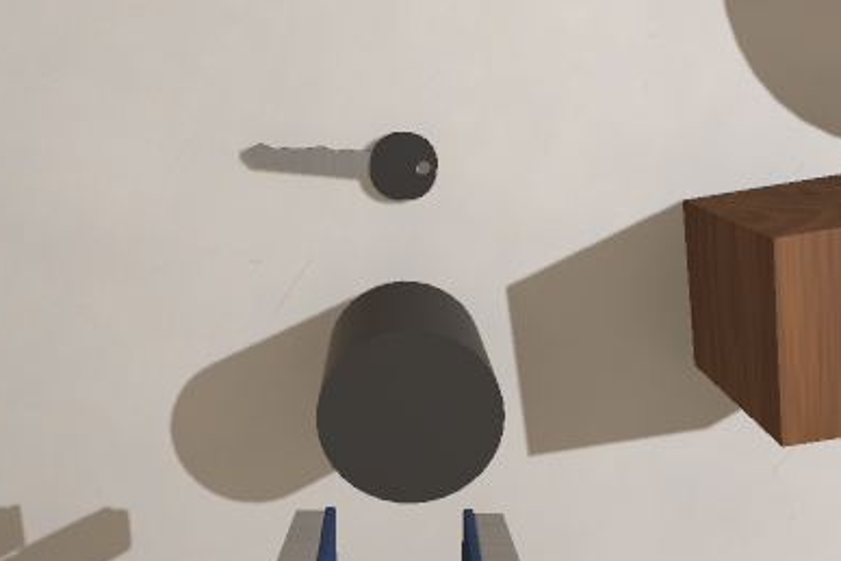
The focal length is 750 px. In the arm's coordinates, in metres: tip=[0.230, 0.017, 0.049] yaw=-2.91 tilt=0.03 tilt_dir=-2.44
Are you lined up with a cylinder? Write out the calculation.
Cylinder: at (408, 395)
Where the gripper would land: (395, 429)
Gap right in the image ≈ 0.002 m
Gap up in the image ≈ 0.010 m
Image right, in the arm's axes = (cos(yaw), sin(yaw)) = (cos(-2.91), sin(-2.91)) = (-0.973, -0.230)
Image up, in the arm's axes = (-sin(yaw), cos(yaw)) = (0.230, -0.973)
Move = gap right * image right + gap up * image up = 0.002 * (-0.973, -0.230) + 0.010 * (0.230, -0.973) = (0.000, -0.010) m
Goal = tip + move = (0.230, 0.017) + (0.000, -0.010) = (0.230, 0.007) m
Length of the move = sqrt(0.000^2 + (-0.010)^2) = 0.010 m
Lined up (within 0.02 m)? 0.010 < 0.02, so yes
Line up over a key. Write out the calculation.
Key: at (373, 163)
Where the gripper would land: (395, 429)
Gap right in the image ≈ -0.006 m
Gap up in the image ≈ 0.060 m
Image right, in the arm's axes = (cos(yaw), sin(yaw)) = (cos(-2.91), sin(-2.91)) = (-0.973, -0.230)
Image up, in the arm's axes = (-sin(yaw), cos(yaw)) = (0.230, -0.973)
Move = gap right * image right + gap up * image up = -0.006 * (-0.973, -0.230) + 0.060 * (0.230, -0.973) = (0.020, -0.057) m
Goal = tip + move = (0.230, 0.017) + (0.020, -0.057) = (0.250, -0.040) m
Length of the move = sqrt(0.020^2 + (-0.057)^2) = 0.060 m
Lined up already (within 0.02 m)? 0.060 >= 0.02, so no
